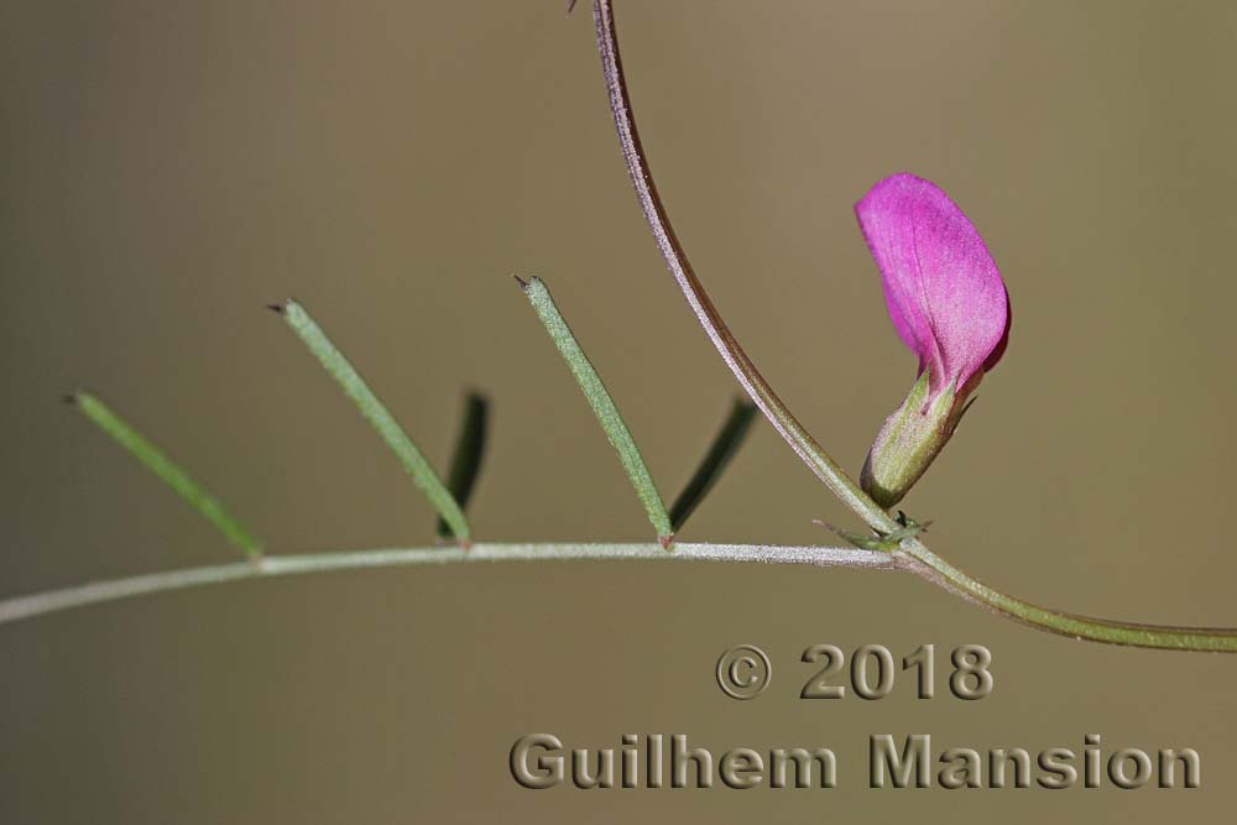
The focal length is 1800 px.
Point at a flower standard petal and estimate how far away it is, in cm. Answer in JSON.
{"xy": [929, 320], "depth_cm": 7.8}
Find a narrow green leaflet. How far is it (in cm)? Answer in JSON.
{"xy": [600, 407], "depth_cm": 8.2}
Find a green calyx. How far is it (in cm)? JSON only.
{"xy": [911, 442], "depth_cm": 7.7}
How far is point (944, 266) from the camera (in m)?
0.076
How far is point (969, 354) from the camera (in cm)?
7.8
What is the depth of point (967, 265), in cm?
7.6
